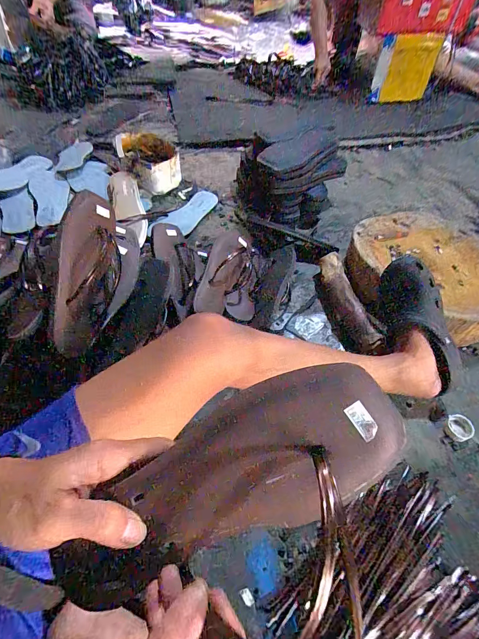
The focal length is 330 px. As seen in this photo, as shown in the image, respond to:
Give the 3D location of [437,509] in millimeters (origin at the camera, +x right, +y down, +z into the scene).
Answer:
(299, 286, 496)

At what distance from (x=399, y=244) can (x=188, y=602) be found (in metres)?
0.784

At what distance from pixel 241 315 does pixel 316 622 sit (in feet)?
1.533

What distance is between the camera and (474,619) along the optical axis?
41.9 cm

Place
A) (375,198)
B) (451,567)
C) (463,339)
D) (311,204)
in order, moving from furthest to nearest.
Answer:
(375,198) > (311,204) > (463,339) > (451,567)

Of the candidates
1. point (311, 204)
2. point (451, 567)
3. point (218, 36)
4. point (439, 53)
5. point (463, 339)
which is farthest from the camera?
point (218, 36)

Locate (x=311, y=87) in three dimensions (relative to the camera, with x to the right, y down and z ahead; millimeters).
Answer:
(317, -1026, 1450)

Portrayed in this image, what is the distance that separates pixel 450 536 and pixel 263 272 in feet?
1.794

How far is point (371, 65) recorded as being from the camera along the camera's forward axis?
1395 mm

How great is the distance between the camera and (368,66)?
4.572 ft

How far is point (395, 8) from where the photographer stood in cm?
120.0

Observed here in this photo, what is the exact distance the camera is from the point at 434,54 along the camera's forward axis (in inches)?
54.26

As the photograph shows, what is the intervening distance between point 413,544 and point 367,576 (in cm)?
8.5

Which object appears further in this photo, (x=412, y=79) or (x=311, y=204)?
(x=412, y=79)

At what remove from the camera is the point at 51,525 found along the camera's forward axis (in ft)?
0.641

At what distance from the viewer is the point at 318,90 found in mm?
1481

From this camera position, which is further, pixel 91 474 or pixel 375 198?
pixel 375 198

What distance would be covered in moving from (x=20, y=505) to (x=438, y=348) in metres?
0.599

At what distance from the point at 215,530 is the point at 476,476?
0.516 meters

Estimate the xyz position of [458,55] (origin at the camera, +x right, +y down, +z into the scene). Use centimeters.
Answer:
(93.9, -113.5, 141.0)

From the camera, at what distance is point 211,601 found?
193mm

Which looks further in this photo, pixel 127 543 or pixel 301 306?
pixel 301 306

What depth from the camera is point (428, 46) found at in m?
1.340
